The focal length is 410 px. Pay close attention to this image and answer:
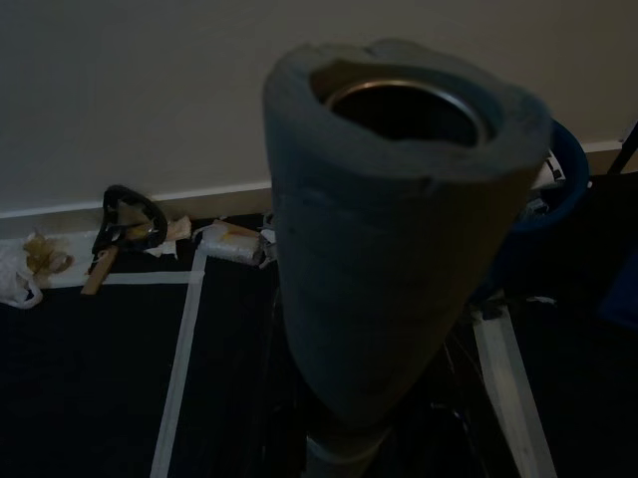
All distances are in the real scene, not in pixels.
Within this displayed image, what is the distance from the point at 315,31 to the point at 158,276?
0.591m

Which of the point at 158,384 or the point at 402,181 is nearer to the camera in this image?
the point at 402,181

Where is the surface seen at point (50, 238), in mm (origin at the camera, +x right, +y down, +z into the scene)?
(-657, 0, 965)

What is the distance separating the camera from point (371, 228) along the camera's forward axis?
1.99 inches

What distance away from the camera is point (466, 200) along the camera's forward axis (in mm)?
49

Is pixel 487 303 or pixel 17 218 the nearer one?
pixel 487 303

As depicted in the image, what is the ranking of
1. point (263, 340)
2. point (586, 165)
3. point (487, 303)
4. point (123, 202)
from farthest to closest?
1. point (123, 202)
2. point (487, 303)
3. point (586, 165)
4. point (263, 340)

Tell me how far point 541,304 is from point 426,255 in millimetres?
766

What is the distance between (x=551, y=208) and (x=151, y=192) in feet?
2.512

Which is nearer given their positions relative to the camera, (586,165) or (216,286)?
(586,165)

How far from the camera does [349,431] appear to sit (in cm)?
7.3

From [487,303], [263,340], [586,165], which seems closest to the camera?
[263,340]

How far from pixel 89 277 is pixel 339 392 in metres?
0.973

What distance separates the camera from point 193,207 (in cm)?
89.4

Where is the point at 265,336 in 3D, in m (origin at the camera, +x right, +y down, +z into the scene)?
(-0.009, 0.017, 0.069)

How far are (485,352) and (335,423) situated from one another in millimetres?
692

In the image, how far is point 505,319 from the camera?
0.705 metres

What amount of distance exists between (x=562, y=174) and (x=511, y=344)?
0.299 m

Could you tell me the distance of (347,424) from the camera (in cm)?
7.0

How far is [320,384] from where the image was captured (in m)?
0.063

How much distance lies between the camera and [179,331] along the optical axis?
790 mm

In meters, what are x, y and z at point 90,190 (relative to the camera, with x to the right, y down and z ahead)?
(-0.499, -0.104, 0.863)

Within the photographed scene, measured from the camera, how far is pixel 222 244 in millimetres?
826
